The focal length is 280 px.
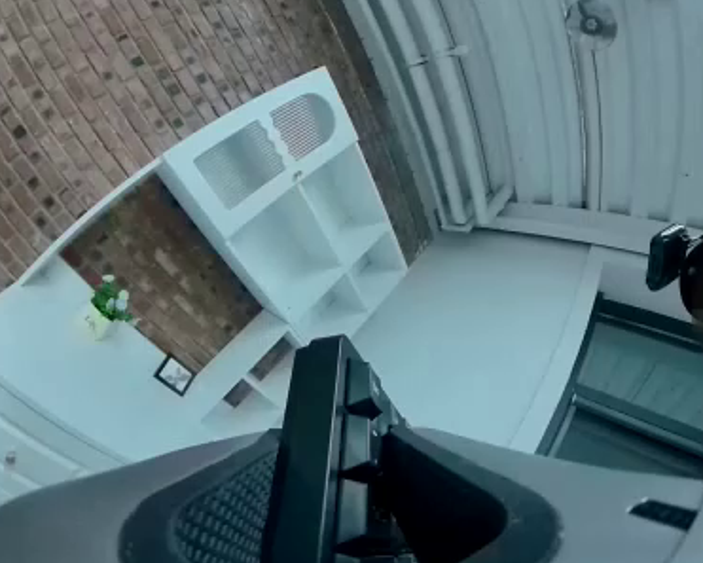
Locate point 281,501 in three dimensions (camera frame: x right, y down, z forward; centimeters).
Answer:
(-2.3, 7.4, 8.0)

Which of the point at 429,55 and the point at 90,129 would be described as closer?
the point at 90,129

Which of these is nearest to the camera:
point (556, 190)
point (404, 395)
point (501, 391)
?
point (501, 391)

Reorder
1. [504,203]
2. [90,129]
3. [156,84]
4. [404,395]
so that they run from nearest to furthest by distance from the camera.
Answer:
[90,129]
[156,84]
[404,395]
[504,203]

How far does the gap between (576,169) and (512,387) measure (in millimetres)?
1324

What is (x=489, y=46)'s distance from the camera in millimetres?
1240

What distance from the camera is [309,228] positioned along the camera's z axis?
1124 millimetres

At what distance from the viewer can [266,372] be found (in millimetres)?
1281

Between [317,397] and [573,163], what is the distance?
78.68 inches

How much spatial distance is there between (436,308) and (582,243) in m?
1.029

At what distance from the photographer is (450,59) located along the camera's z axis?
3.694 ft

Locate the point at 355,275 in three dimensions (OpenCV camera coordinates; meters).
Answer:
(0.021, -0.031, 1.564)

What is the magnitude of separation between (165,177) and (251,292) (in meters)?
0.575

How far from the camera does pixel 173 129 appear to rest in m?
0.875

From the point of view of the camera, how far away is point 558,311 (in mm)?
1292

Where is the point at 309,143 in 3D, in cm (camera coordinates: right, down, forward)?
(-14.2, -48.4, 93.5)

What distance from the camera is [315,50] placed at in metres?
1.169

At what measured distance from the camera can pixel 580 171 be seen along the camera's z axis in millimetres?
1400

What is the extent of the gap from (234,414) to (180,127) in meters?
1.232

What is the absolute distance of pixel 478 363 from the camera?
4.211 ft

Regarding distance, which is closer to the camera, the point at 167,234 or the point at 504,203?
the point at 167,234

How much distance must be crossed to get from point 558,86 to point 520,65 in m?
0.230

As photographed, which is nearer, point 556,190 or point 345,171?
point 345,171
